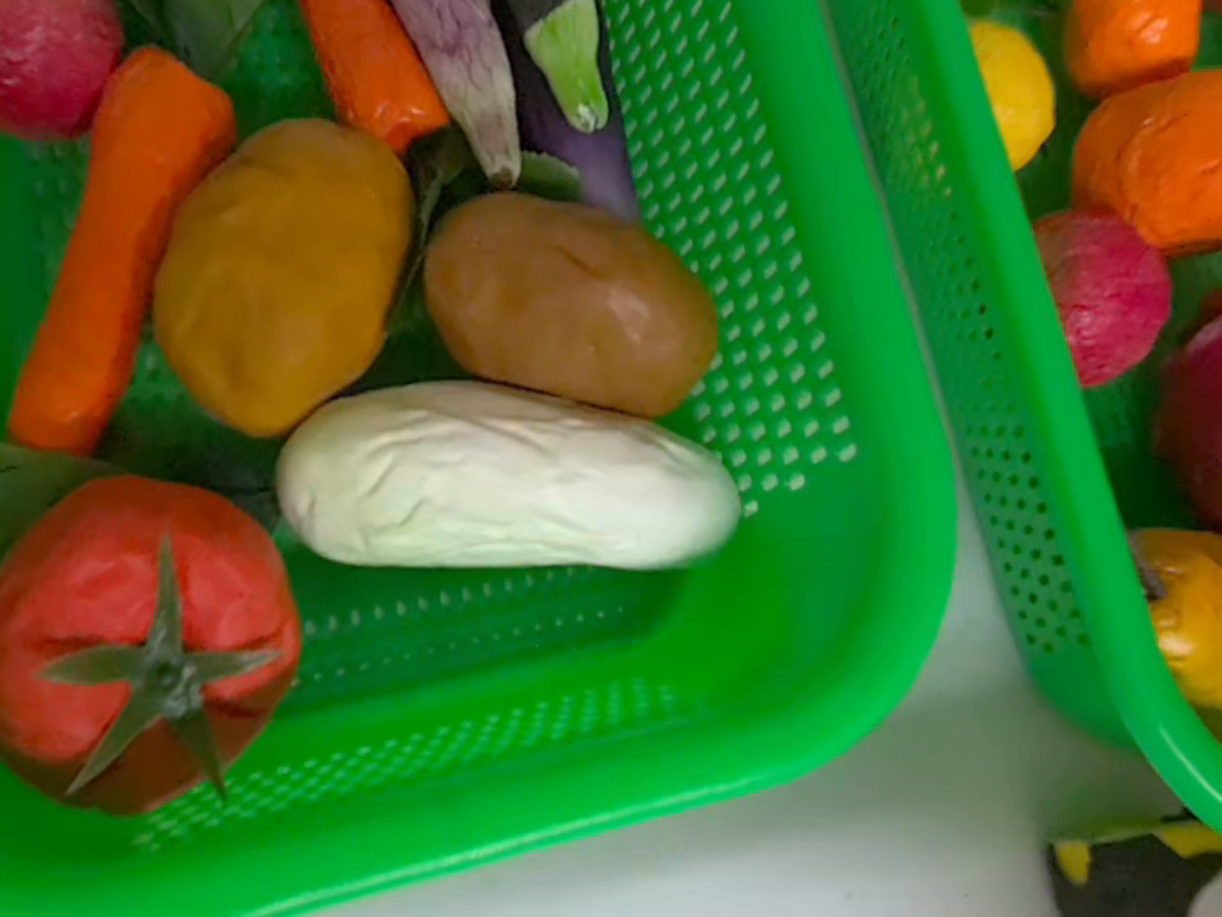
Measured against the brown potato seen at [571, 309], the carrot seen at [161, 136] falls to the left in the image.
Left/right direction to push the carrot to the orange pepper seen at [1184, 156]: right.
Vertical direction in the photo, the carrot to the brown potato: down.
